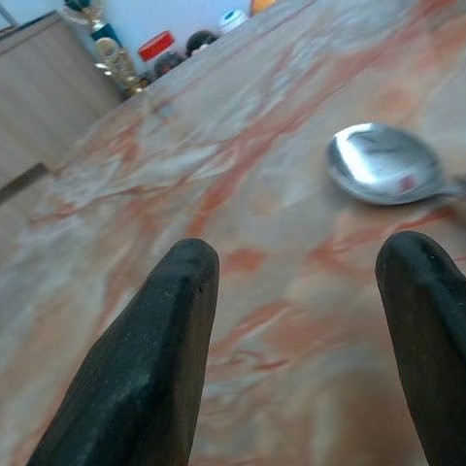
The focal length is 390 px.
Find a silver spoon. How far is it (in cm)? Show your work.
Pixel: (380, 164)
Edge pixels: (328, 164), (438, 164)
Size in the image = 438 - 328 = 110 px
Real size ≈ 4.9 cm
Depth = focal length × real size / size in the image = 390 × 4.9 / 110 = 17.4 cm
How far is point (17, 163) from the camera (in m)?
0.69
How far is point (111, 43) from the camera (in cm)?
99.5
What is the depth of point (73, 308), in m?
0.26
